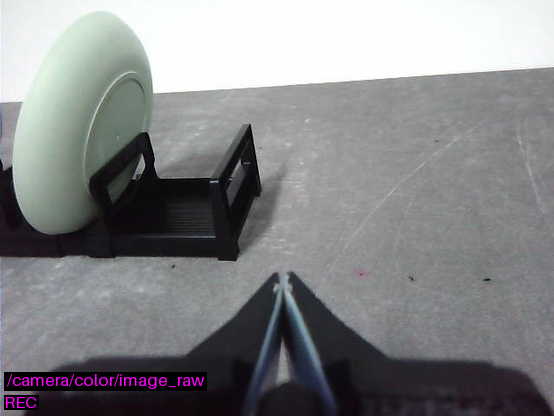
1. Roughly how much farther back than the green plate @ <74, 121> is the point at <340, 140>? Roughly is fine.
Around 24 cm, I think.
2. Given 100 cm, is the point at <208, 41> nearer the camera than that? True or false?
true
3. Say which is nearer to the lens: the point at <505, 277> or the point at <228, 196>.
The point at <505, 277> sits closer.
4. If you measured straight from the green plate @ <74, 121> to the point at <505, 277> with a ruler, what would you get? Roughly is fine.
Just about 33 cm.
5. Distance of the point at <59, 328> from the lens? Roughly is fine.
About 29 cm from the camera.
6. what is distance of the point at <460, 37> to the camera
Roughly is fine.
69 cm.
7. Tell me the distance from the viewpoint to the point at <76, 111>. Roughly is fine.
About 28 cm from the camera.
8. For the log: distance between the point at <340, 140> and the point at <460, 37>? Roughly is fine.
About 36 cm, straight-line.
